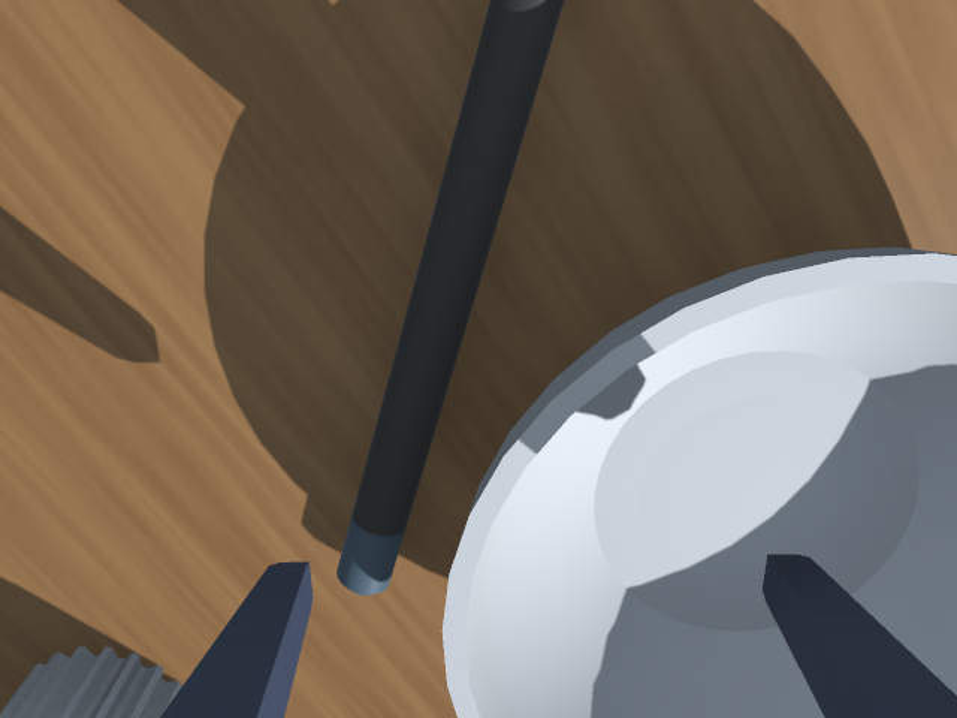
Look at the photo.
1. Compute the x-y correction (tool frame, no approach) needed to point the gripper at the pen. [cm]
1.3 to the left; 3.8 up
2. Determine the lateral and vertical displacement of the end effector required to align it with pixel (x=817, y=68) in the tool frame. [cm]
4.1 to the right; 6.7 up
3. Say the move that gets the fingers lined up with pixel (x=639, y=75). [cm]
1.5 to the right; 6.6 up
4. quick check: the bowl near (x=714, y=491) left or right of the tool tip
right
